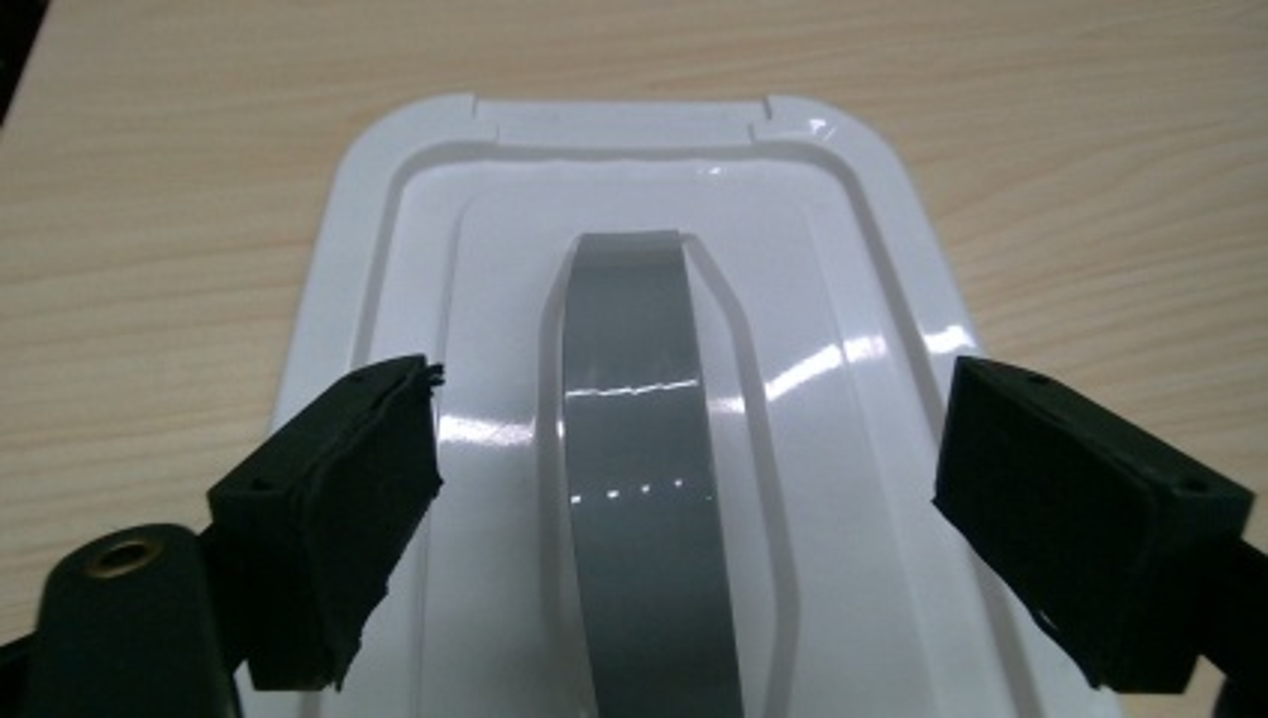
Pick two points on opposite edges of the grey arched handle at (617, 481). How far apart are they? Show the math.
Real span ≈ 2.5 cm
Edges: (565, 488), (714, 470)
Span in pixels = √((714 - 565)² + (488 - 470)²) = 150 px
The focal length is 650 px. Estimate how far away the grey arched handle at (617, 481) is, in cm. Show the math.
Distance = focal length × real span / span in pixels = 650 × 2.5 / 150 = 10.8 cm
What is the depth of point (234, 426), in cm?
15.4
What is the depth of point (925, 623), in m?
0.14
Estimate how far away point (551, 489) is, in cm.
15.2
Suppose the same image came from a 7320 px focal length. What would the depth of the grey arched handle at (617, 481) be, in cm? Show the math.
Distance = focal length × real span / span in pixels = 7320 × 2.5 / 150 = 122.0 cm
